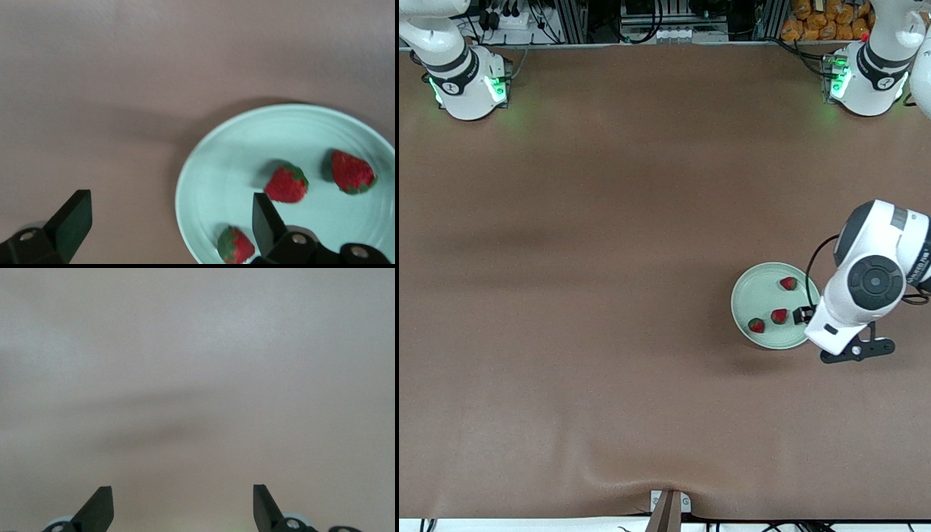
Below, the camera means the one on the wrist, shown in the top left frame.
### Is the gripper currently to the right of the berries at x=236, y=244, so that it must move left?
No.

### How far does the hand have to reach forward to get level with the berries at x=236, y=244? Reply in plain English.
Only counting the approach direction, the berries at x=236, y=244 is forward of the fingertip plane by 0.090 m.

